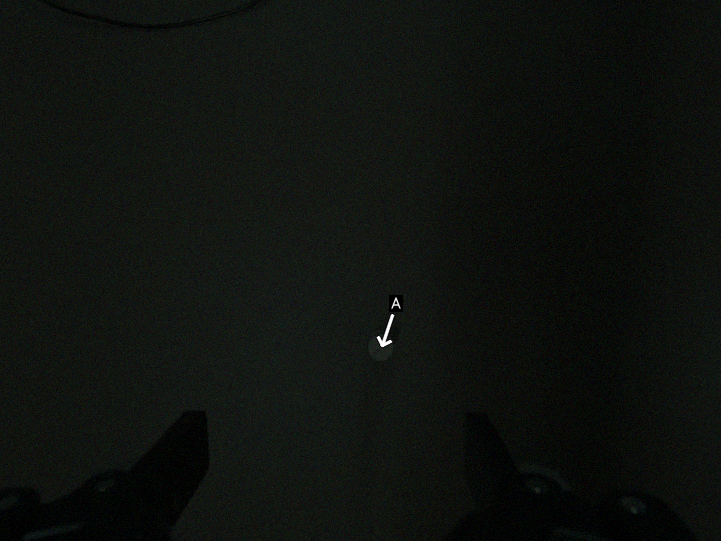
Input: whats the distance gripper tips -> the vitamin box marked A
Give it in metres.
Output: Approx. 0.426 meters
